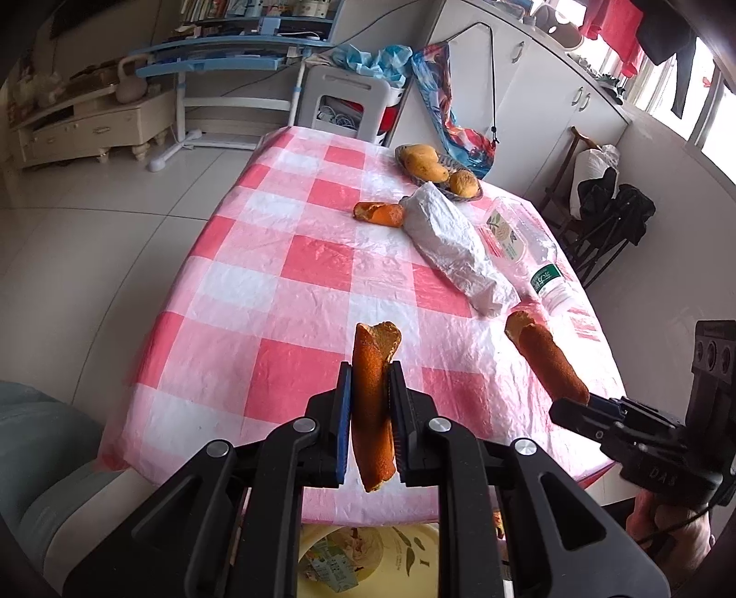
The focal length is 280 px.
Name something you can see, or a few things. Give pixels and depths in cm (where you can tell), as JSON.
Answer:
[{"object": "yellow bin", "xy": [414, 571]}, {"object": "clear bottle", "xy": [525, 249]}, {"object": "white bag", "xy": [456, 249], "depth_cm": 26.7}, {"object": "checked desk", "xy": [258, 295], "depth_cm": 19.4}]

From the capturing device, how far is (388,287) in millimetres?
237

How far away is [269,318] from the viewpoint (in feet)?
0.61

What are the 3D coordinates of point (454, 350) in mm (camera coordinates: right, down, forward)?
(70, 41, 215)

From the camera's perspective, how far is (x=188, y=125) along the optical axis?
1096 mm

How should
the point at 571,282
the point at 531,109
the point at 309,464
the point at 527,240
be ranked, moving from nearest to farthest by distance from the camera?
the point at 309,464
the point at 527,240
the point at 571,282
the point at 531,109

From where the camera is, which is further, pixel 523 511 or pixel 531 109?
pixel 531 109

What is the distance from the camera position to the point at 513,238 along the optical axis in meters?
0.29

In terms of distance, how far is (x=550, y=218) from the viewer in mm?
1312

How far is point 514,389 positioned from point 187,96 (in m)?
1.66

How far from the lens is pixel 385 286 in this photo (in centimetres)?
23.5

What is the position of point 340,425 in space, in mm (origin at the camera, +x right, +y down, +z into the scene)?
(-8, 39, 80)

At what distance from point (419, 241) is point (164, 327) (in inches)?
9.50

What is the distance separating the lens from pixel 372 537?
378 mm

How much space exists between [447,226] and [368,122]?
37.09 inches

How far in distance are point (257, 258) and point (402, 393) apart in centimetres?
16.8

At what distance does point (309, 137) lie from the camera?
1.246 feet

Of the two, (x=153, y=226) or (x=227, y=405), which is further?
(x=153, y=226)
